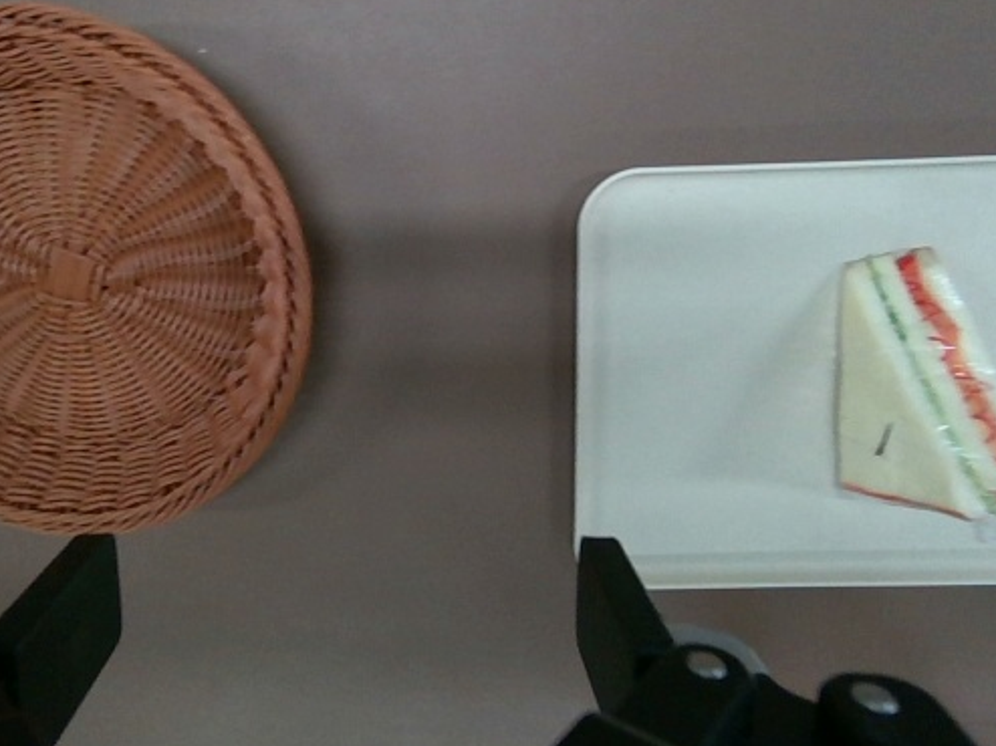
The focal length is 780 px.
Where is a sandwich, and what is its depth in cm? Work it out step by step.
Position in the image: (920, 398)
Edge pixels: (863, 261), (951, 515)
Apparent size = sqrt((951 - 863)**2 + (515 - 261)**2) = 269 px
Actual size ~ 13.8 cm
Distance from the camera = focal length * actual size / apparent size = 780 * 13.8 / 269 = 40.0 cm
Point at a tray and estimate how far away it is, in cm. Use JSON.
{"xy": [690, 363], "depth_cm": 46.2}
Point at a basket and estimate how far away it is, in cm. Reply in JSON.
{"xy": [45, 263], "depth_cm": 45.8}
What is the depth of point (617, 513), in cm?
48.9
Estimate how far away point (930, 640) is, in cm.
50.1
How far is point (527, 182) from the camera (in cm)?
44.3
